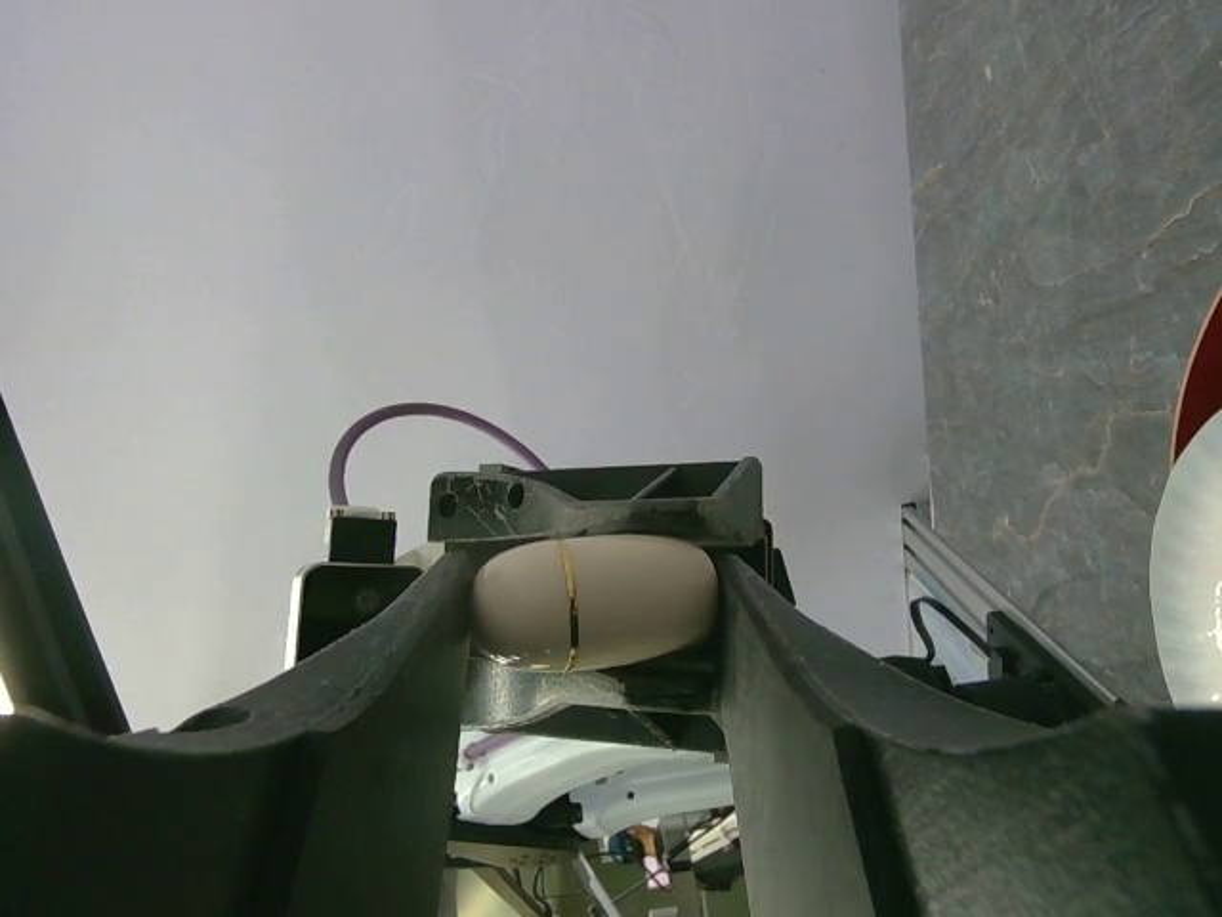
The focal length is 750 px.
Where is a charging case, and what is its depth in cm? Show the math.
Pixel: (590, 602)
Edge pixels: (591, 538), (598, 669)
Size in the image = √((598 − 591)² + (669 − 538)²) = 131 px
Actual size ≈ 2.5 cm
Distance from the camera = focal length × actual size / size in the image = 750 × 2.5 / 131 = 14.3 cm
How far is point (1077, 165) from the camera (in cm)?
40.1
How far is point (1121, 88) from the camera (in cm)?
35.8
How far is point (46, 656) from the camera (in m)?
0.856
